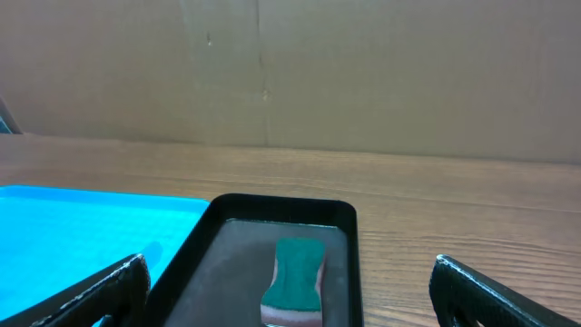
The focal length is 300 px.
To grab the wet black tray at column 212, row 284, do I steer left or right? Easy: left.
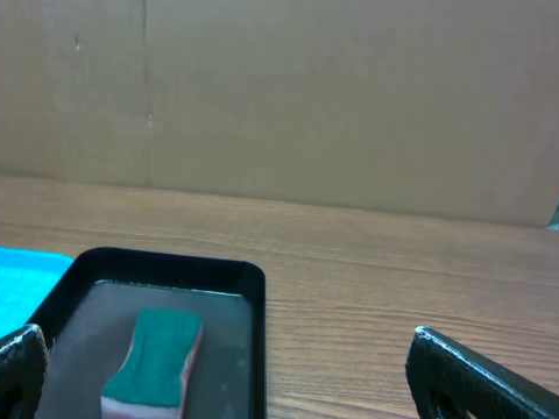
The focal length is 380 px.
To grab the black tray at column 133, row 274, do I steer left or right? Easy: left.
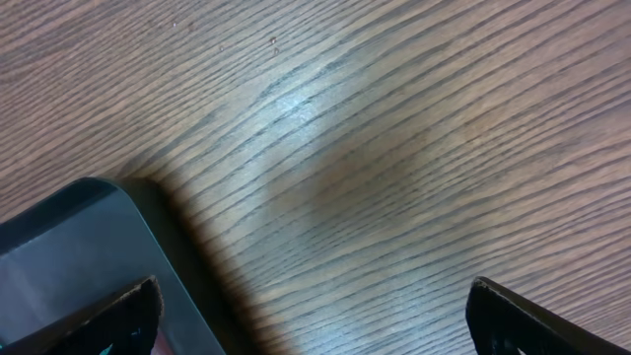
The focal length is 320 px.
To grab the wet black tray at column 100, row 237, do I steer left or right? Easy: left.
